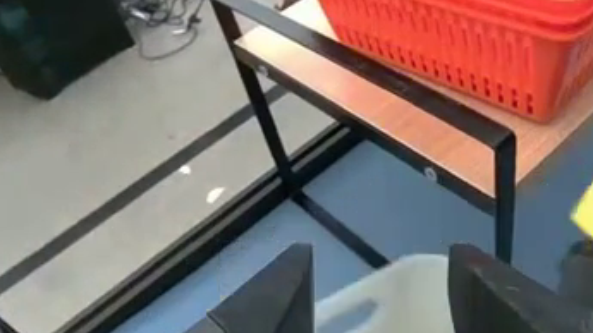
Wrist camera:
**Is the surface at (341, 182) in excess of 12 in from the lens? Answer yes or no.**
Yes.

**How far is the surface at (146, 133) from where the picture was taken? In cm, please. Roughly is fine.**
215 cm.

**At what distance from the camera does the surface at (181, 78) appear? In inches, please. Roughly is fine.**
93 in.

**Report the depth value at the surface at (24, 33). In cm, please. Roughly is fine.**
236 cm.

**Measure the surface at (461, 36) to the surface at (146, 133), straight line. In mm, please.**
2022 mm.

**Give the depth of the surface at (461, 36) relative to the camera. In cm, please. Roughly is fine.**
23 cm.

